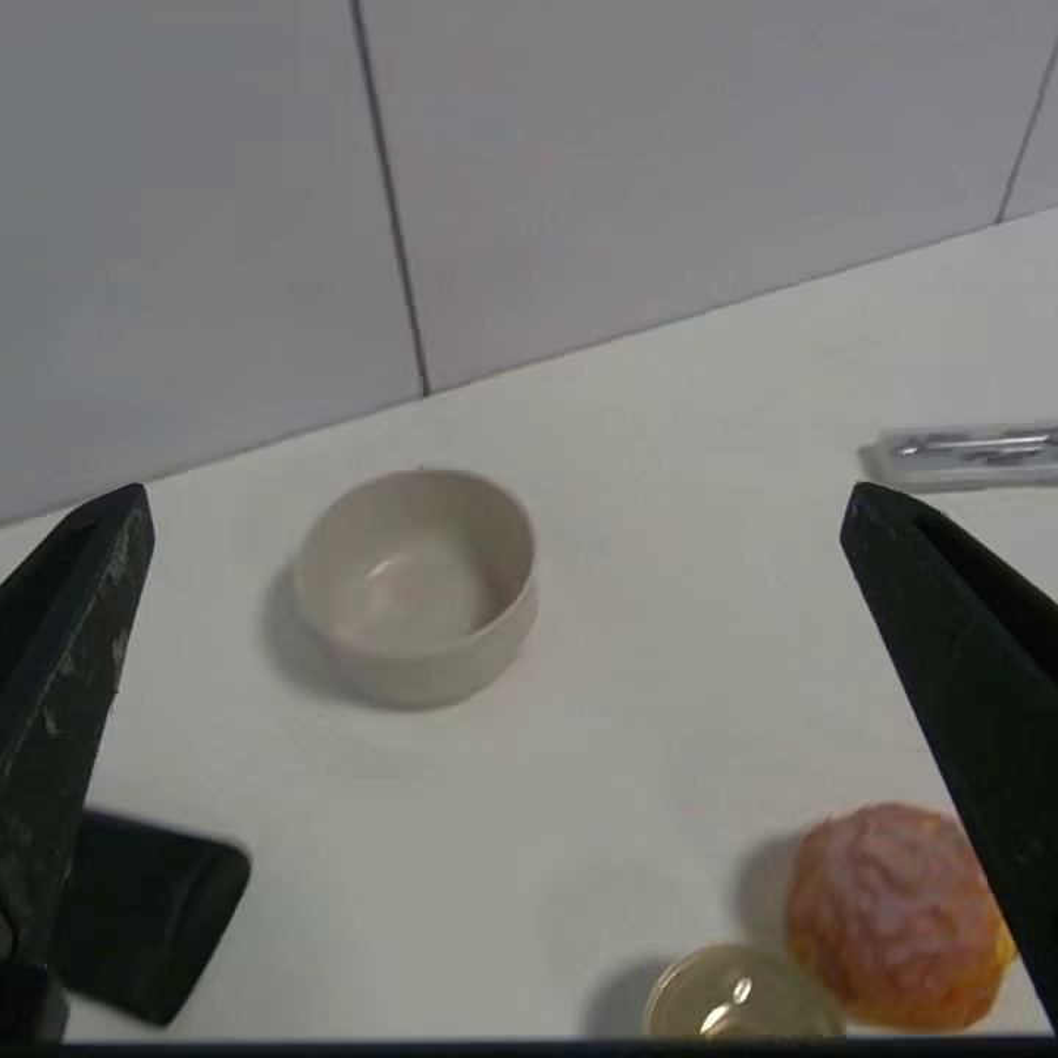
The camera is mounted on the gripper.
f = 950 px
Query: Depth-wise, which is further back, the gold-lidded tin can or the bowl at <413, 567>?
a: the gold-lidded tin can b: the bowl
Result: b
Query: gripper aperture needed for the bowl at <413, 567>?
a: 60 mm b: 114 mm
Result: b
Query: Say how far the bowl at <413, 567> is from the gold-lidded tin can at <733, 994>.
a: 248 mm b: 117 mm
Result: a
